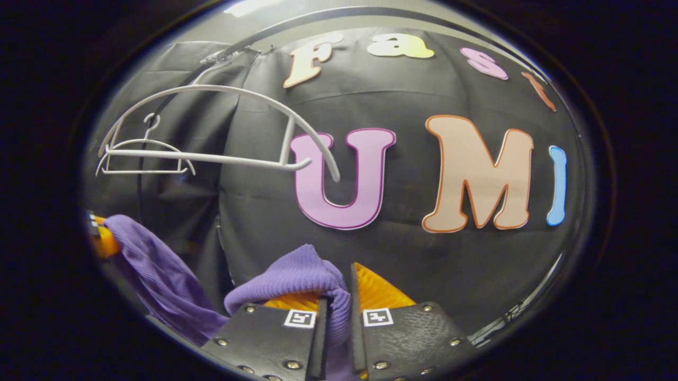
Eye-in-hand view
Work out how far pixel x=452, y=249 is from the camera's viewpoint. 13.3 in
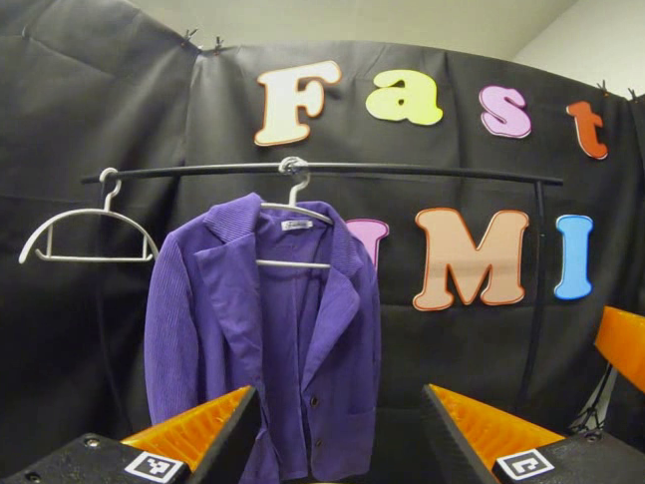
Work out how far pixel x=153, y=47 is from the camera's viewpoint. 27.7 in
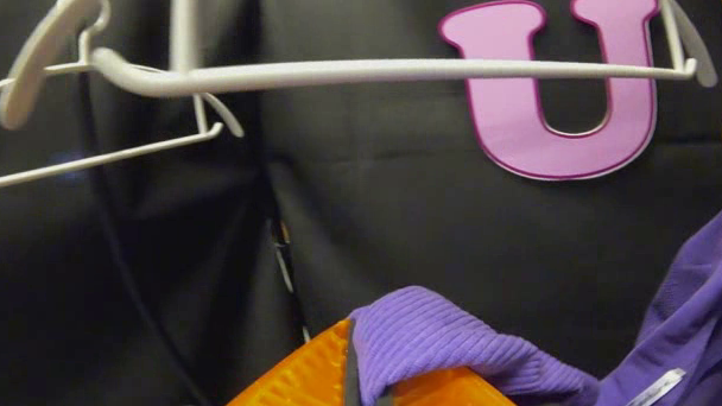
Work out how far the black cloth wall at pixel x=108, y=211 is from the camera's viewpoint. 11.3 in
